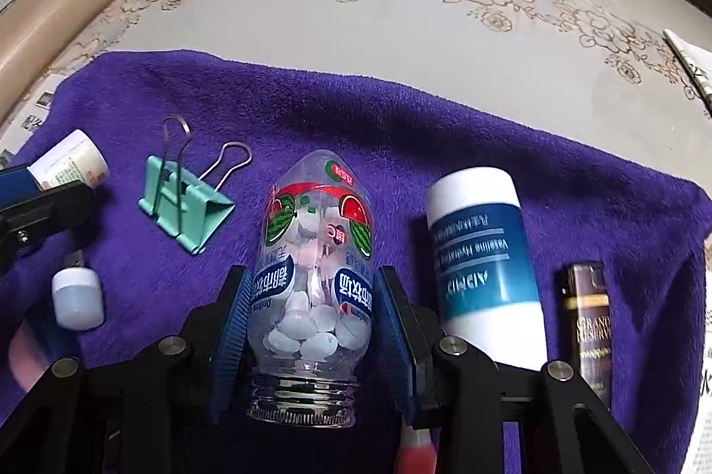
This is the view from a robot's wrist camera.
Operator: The candy bottle near (310, 321): how wide? Tell me briefly.
Robot: 32 millimetres
Operator: Report the depth value at the candy bottle near (310, 321). Tell me briefly.
Robot: 85 millimetres from the camera.
